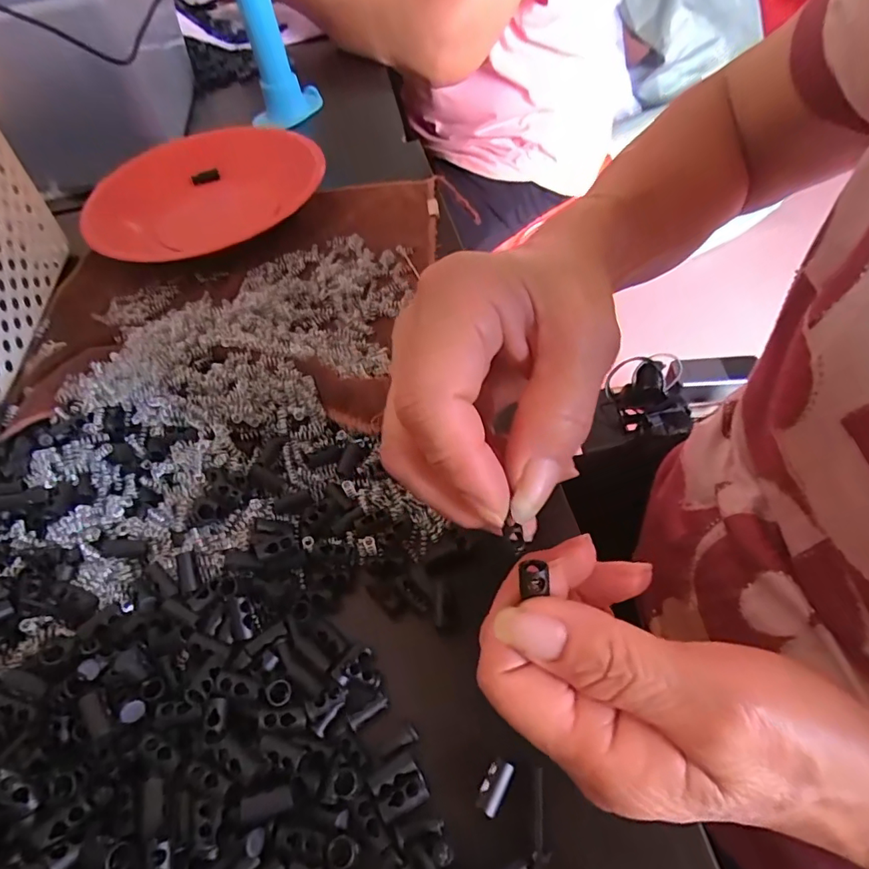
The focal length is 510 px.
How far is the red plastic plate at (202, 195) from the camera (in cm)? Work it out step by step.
Endpoints: (80, 229), (325, 158)
True size ≈ 22.8 cm
Size in the image = √((325 − 80)² + (229 − 158)²) = 255 px
Distance = focal length × true size / size in the image = 510 × 22.8 / 255 = 45.6 cm
